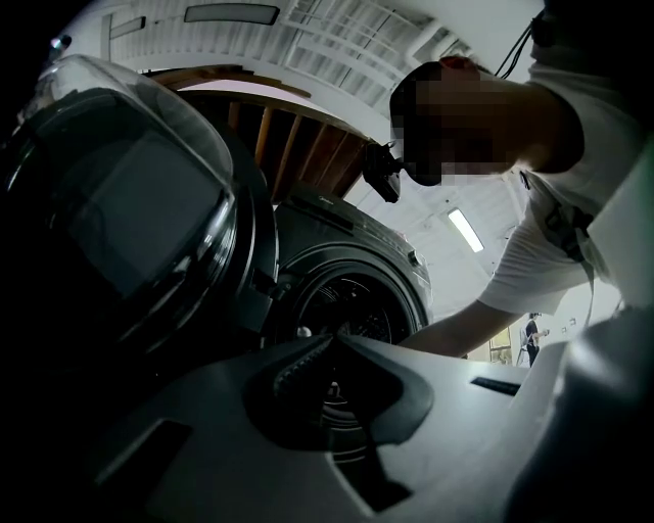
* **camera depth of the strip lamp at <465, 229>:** 1.9 meters
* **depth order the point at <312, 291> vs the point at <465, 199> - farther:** the point at <465, 199>
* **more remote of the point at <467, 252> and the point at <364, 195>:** the point at <467, 252>
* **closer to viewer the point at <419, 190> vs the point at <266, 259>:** the point at <266, 259>
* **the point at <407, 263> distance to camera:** 0.5 meters
